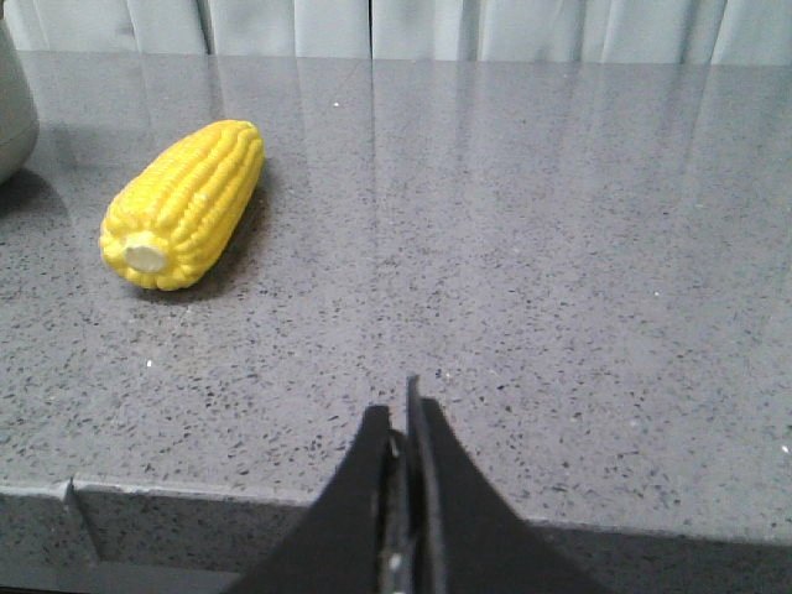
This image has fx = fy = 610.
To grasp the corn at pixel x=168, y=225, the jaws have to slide left.
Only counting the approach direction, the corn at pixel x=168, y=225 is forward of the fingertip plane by 15.0 centimetres.
